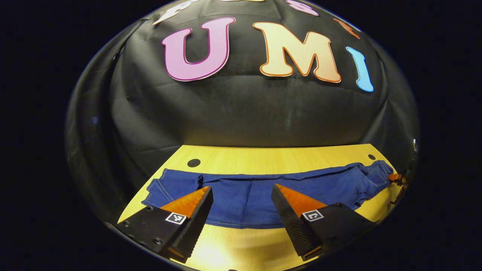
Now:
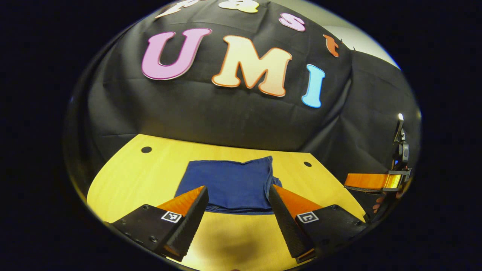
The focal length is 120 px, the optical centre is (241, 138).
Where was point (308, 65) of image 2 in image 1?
[347, 48]
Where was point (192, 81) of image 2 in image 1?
[236, 75]
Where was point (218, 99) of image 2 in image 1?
[272, 92]
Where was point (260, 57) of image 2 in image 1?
[302, 41]
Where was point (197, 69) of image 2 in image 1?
[238, 61]
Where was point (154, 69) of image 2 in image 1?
[184, 69]
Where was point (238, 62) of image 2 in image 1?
[283, 48]
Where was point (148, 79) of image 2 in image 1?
[180, 82]
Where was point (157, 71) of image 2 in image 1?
[188, 71]
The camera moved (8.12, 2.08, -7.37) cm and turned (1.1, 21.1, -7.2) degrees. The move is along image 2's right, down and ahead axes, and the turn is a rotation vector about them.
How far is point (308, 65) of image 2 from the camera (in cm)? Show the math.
Same point in image 1: (347, 48)
Lens distortion: too large to triangulate
Depth ≈ 43.9 cm
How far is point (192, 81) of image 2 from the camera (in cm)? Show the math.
Same point in image 1: (236, 75)
Lens distortion: too large to triangulate
Depth ≈ 40.4 cm
